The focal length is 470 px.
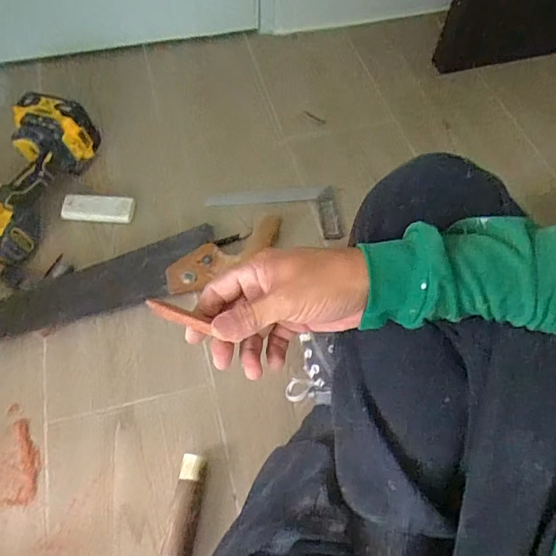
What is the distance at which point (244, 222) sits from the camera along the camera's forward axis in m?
0.724

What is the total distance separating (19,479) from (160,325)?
23.6cm

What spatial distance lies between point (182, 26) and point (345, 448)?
0.987 meters

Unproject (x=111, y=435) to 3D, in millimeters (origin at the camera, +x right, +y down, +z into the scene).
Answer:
(-195, 184, 538)

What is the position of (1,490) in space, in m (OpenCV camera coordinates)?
(-0.309, 0.238, 0.509)

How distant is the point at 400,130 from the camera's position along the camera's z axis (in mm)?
886

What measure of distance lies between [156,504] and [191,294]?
262 mm

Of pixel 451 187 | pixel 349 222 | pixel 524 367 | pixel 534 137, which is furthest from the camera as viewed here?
pixel 534 137

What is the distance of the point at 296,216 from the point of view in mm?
722

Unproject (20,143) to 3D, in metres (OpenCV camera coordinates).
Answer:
(-0.391, -0.204, 0.700)

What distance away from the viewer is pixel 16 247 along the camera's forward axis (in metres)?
0.632

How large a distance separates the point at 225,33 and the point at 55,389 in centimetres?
85.5

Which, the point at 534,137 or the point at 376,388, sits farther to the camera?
the point at 534,137

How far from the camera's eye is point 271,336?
0.418 metres

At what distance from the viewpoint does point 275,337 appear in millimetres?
418

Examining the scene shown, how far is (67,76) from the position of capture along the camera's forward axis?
2.887 feet

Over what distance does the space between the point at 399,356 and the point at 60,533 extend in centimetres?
40.2

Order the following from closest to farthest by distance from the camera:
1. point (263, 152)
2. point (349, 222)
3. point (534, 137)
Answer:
point (349, 222) → point (263, 152) → point (534, 137)

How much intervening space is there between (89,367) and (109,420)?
0.078 m

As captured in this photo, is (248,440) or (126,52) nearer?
(248,440)

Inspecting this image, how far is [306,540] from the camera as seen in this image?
390 millimetres

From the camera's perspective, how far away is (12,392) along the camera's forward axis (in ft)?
1.838
